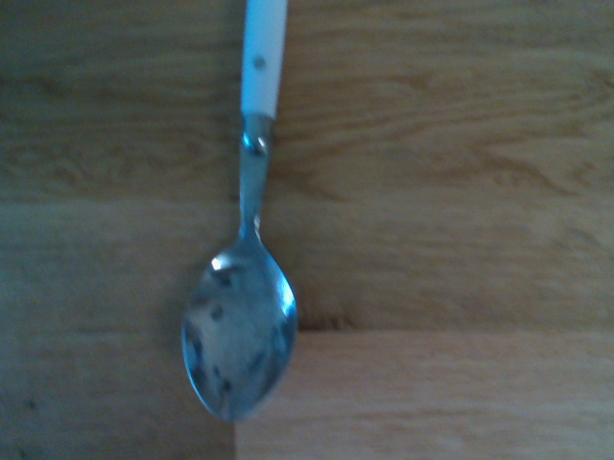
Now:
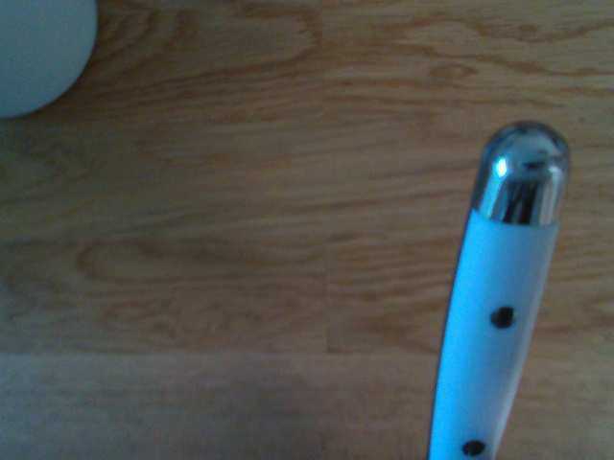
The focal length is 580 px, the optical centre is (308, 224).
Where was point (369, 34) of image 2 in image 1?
out of view
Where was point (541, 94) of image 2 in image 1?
out of view
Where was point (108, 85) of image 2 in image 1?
out of view
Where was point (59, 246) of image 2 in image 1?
out of view
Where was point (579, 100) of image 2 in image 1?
out of view
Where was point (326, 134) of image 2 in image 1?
out of view
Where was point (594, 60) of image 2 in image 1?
out of view
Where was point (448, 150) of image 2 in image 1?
out of view
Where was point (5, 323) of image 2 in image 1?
out of view
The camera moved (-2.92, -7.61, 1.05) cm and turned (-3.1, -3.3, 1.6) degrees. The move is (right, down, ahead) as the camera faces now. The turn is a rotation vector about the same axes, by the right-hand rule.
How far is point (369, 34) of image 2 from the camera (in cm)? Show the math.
Same point in image 1: out of view, so can't triangulate
Depth by eye ≈ 22.4 cm
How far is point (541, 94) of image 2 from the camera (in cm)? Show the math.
Same point in image 1: out of view, so can't triangulate
Depth by eye ≈ 21.8 cm
